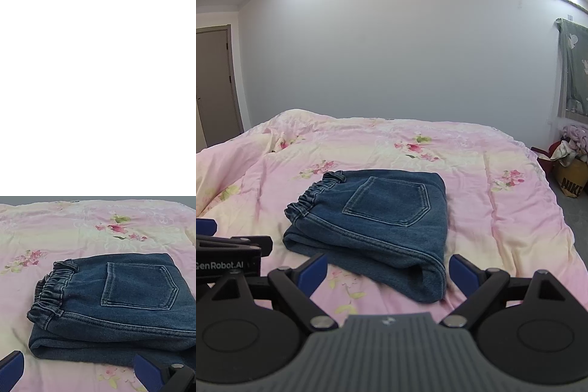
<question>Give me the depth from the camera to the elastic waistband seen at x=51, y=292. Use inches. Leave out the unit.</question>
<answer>15.4</answer>
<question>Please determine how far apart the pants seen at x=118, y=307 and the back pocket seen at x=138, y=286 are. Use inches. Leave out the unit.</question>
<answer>2.7</answer>
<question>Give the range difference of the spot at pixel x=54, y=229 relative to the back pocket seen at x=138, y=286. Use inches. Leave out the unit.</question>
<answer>14.1</answer>
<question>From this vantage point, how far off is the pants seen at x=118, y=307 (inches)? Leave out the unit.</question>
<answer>14.9</answer>
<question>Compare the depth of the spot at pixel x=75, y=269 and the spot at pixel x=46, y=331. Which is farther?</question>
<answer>spot at pixel x=75, y=269</answer>
